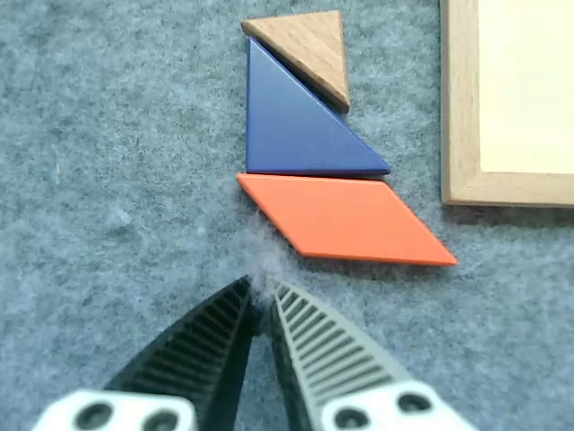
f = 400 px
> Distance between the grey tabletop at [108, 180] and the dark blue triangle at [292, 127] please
Best guess: 6.7 centimeters.
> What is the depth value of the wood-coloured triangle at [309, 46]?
The wood-coloured triangle at [309, 46] sits about 13.3 centimeters away.
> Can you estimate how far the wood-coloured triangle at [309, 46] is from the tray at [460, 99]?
The distance is about 5.1 centimeters.
